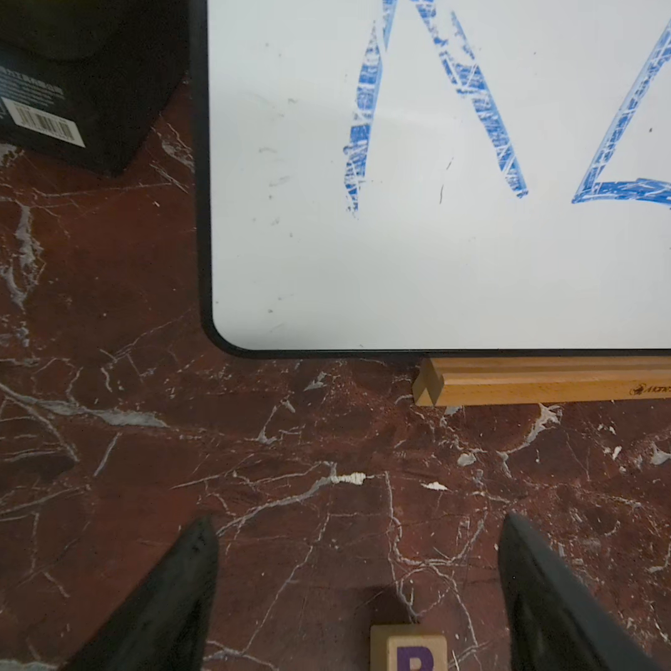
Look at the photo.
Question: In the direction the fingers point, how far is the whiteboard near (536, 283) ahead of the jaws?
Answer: 13.8 centimetres.

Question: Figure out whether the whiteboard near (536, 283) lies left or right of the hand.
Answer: Right.

